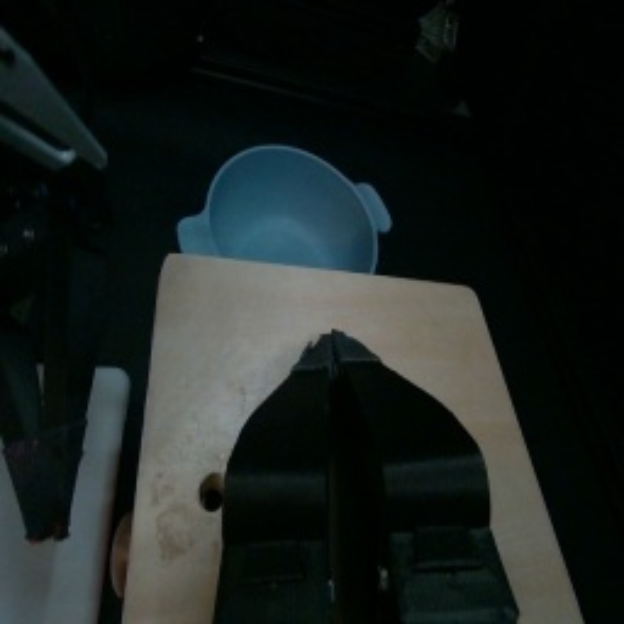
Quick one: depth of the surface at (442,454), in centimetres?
7.4
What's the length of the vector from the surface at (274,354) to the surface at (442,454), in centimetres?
9.3
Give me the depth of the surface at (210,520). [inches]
4.9
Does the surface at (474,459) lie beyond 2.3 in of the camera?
Yes
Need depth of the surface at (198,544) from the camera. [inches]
4.7
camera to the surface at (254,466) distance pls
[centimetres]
7.4
